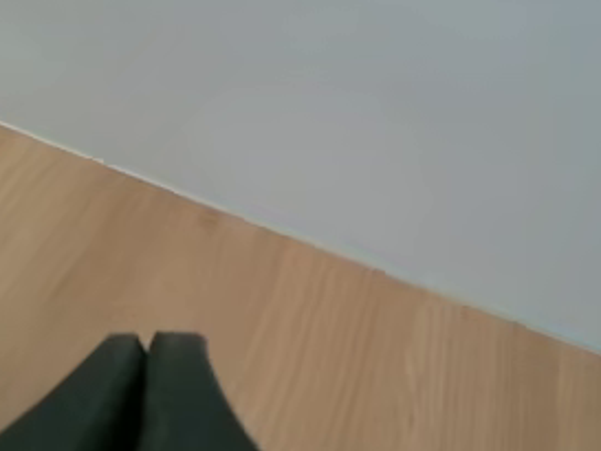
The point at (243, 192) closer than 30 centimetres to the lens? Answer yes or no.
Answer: No.
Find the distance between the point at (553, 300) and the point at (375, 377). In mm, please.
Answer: 124 millimetres.
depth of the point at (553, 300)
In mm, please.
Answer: 497 millimetres.
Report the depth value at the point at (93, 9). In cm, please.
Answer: 46.1 centimetres.
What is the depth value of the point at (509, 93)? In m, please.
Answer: 0.426 metres.
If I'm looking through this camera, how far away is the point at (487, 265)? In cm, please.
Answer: 49.5 centimetres.
